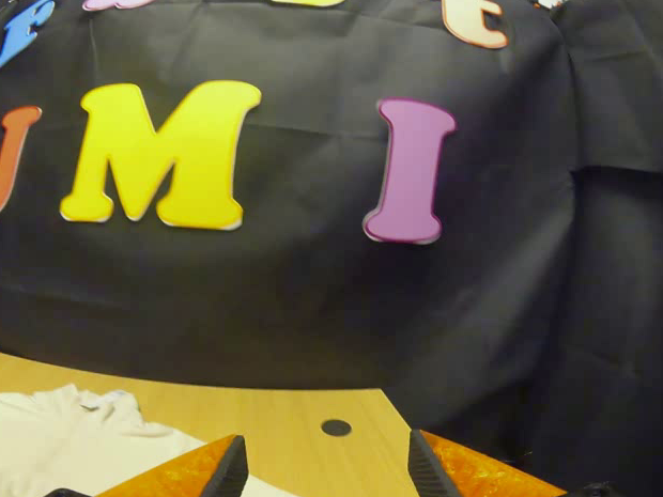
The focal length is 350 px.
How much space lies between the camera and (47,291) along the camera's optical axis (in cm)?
51.4

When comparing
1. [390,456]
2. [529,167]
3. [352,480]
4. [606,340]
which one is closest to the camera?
[352,480]

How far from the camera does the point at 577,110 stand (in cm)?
61.7

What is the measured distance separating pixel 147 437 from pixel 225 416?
15.9 centimetres

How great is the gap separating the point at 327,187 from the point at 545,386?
71.2 cm

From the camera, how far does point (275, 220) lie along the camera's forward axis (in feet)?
1.99

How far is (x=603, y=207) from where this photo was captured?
1.854ft

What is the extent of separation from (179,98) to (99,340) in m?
0.56

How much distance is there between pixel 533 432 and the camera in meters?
0.62

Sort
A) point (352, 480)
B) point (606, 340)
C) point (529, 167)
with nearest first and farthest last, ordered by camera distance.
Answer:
point (352, 480) < point (606, 340) < point (529, 167)

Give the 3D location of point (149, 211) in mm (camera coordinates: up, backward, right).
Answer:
(85, -557, -329)

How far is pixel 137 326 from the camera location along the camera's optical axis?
1.883ft

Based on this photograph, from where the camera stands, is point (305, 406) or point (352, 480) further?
point (305, 406)

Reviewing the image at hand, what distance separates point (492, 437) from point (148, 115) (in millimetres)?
1166

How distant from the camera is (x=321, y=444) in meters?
0.47

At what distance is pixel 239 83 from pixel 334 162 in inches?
10.13

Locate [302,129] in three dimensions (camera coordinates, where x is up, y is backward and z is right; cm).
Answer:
(25.1, -59.9, -5.3)

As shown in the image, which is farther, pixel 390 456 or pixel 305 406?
pixel 305 406

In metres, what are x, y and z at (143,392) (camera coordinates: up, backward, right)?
(-0.308, -0.537, -0.369)

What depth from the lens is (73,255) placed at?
52.4 cm

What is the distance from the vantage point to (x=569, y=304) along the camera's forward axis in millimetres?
636

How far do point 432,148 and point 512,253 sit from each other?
0.32m

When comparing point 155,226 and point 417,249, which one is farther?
point 417,249
